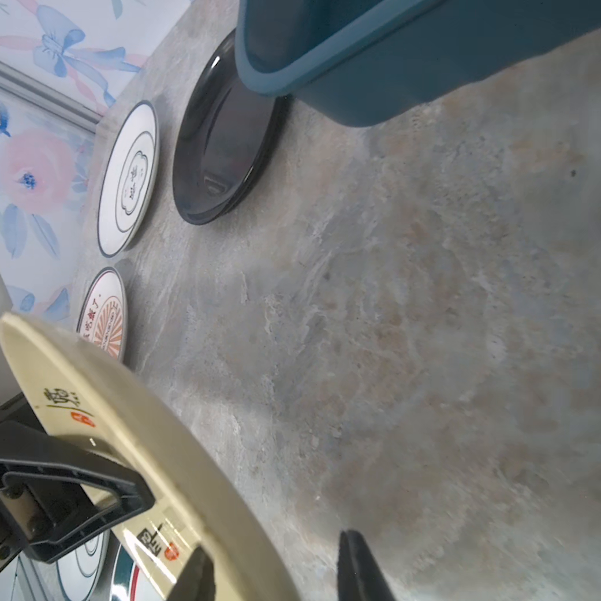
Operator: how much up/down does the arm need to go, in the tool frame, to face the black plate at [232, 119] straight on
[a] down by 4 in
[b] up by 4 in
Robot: [b] up by 4 in
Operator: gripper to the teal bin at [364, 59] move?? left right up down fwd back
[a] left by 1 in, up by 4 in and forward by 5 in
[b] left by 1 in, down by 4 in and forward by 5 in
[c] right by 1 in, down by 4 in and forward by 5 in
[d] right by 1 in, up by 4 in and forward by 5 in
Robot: [d] right by 1 in, up by 4 in and forward by 5 in
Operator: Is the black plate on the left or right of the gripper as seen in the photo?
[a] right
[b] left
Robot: [b] left
